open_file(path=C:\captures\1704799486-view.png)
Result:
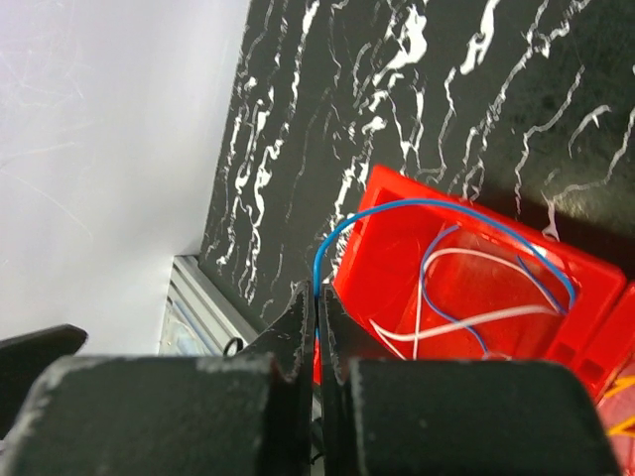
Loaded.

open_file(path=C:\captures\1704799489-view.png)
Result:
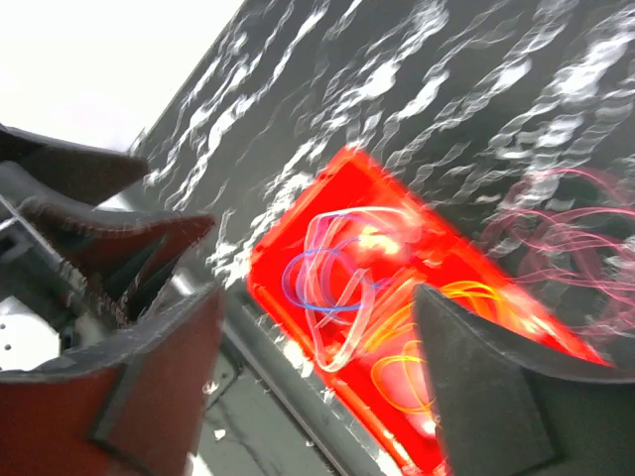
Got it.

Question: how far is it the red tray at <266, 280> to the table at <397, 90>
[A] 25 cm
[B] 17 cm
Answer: [A] 25 cm

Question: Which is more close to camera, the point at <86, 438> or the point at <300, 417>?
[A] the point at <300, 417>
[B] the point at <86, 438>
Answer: [B] the point at <86, 438>

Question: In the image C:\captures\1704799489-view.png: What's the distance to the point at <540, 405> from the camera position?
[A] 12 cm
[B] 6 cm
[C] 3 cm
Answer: [B] 6 cm

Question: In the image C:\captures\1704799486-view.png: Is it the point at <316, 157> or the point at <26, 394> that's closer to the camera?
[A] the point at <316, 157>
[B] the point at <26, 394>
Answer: [B] the point at <26, 394>

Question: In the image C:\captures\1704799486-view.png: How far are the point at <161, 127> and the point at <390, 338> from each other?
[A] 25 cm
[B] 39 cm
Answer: [B] 39 cm

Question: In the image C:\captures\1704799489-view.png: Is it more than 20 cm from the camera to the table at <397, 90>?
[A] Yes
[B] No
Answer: [A] Yes

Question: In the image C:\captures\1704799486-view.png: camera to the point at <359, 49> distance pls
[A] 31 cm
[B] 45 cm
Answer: [A] 31 cm

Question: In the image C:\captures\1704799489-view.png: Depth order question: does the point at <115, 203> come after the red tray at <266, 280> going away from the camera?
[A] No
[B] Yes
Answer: [B] Yes

